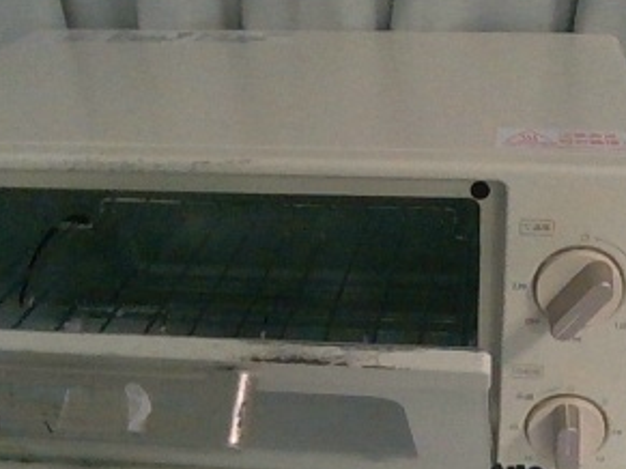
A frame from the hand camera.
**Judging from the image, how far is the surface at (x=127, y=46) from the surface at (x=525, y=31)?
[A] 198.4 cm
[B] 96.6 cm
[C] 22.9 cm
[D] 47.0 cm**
[C]

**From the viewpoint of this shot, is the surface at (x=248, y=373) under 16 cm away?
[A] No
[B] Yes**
[A]

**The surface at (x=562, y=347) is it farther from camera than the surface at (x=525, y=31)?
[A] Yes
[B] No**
[B]

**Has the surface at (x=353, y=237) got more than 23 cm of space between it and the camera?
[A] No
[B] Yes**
[B]

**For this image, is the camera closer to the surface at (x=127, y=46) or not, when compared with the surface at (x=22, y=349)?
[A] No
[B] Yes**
[A]

